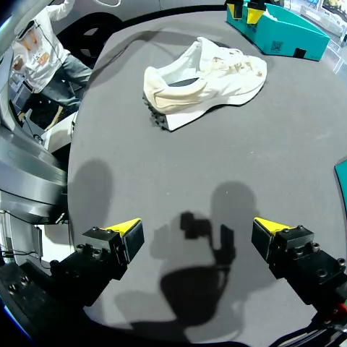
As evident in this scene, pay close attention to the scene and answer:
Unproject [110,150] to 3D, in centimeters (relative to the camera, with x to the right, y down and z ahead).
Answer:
(-14.0, -4.9, 31.4)

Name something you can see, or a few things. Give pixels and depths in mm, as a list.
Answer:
- shoe (206, 79): 213 mm

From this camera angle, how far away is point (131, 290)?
0.738 feet

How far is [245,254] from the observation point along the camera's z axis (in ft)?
0.673

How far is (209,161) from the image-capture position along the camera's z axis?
261 mm

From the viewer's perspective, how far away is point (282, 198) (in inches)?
8.43

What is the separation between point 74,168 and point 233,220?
14.50 inches

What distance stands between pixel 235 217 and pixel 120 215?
0.667ft

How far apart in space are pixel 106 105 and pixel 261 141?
391 mm

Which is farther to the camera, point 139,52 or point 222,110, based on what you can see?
point 139,52

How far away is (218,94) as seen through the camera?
249 mm

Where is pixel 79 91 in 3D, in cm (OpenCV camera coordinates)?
(-108.9, -86.6, 128.5)

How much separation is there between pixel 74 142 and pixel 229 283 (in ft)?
1.549

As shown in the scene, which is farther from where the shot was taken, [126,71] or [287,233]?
[126,71]

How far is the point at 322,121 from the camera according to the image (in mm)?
223

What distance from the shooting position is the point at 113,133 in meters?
0.325

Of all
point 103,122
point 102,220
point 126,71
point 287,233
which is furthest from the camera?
point 126,71

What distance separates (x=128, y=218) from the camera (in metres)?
0.264
